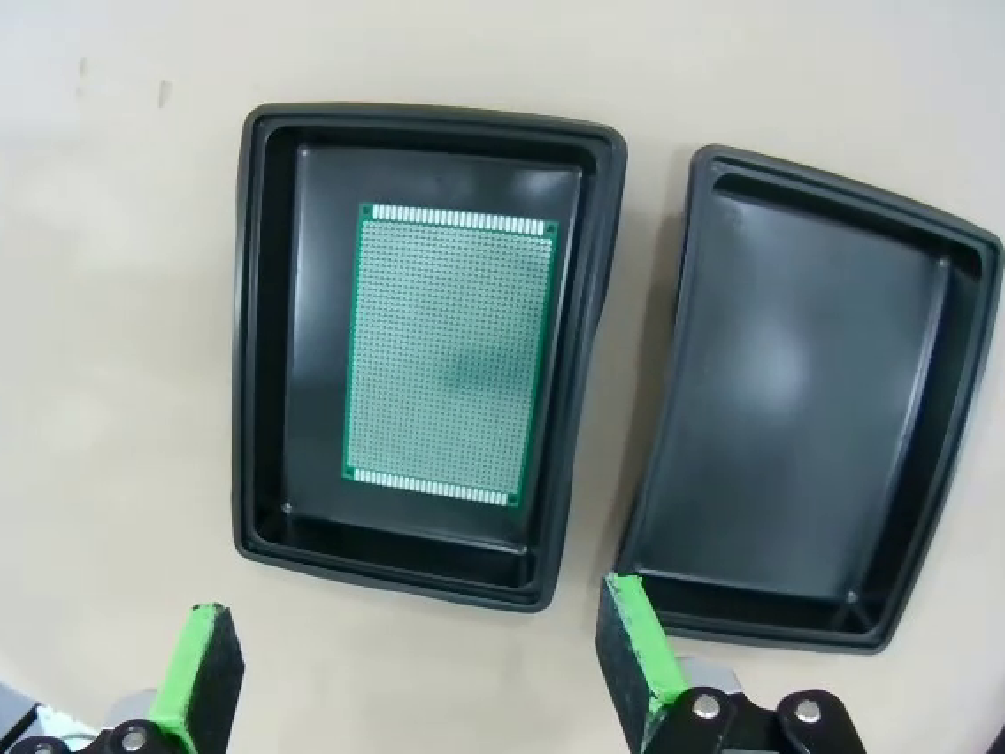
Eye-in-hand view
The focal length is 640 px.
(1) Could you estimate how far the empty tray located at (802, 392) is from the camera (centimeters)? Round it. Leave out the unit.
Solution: 24
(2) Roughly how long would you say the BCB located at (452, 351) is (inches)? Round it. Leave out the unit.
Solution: 5
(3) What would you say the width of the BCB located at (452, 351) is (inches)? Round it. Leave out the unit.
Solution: 3
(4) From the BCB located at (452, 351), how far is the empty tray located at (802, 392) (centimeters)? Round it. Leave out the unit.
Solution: 15
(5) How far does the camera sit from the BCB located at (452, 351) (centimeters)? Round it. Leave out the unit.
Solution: 26
